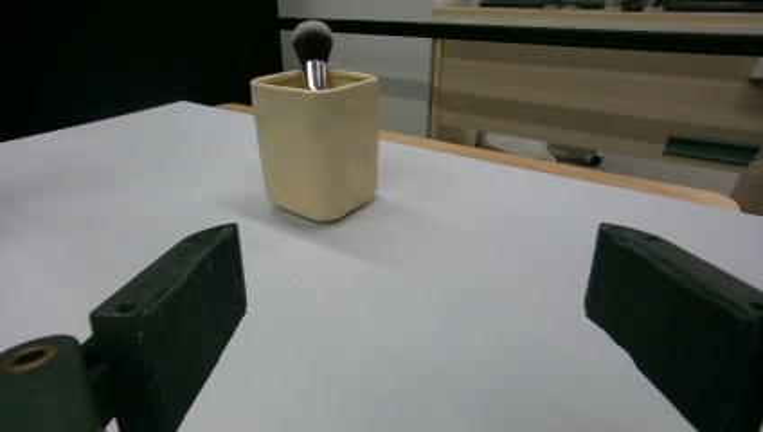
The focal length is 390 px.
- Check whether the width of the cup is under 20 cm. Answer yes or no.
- yes
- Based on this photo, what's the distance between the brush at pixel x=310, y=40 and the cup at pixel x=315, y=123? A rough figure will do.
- Looks like 10 cm.
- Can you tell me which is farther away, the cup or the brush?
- The brush lies farther out.
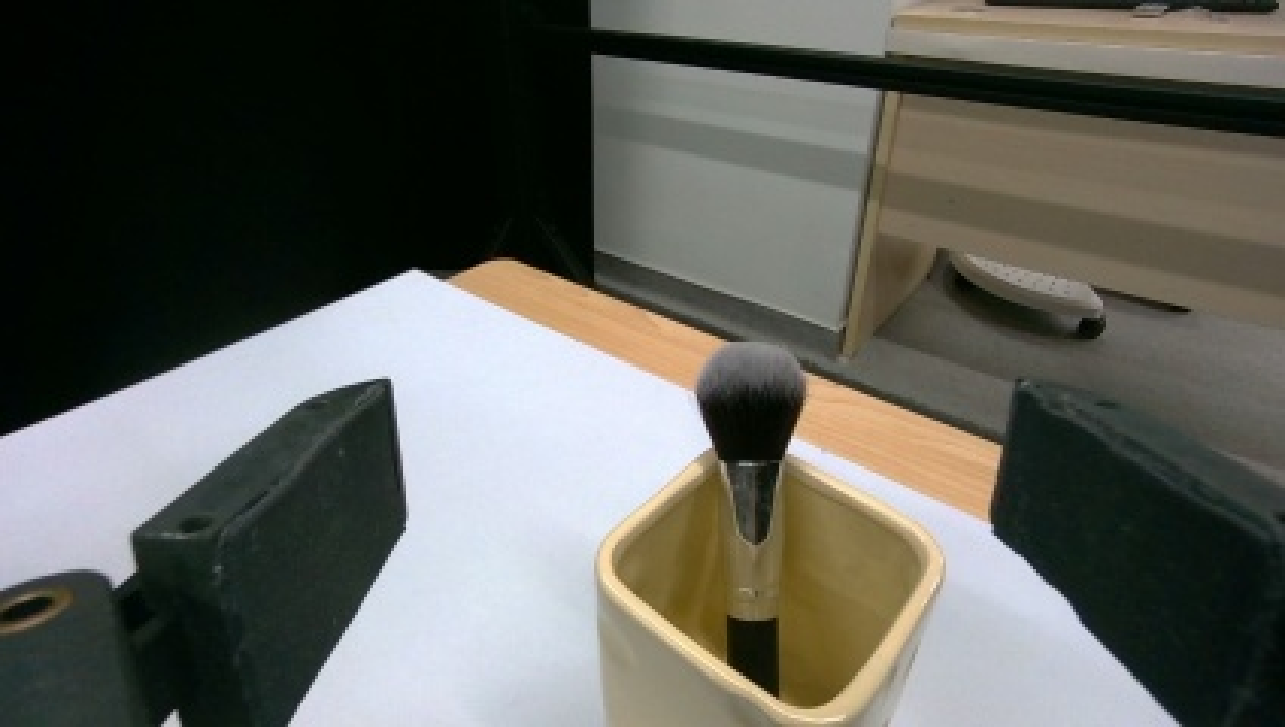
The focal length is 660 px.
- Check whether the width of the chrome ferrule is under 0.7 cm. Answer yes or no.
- no
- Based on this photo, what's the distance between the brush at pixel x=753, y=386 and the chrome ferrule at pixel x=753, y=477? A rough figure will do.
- Looks like 3 cm.
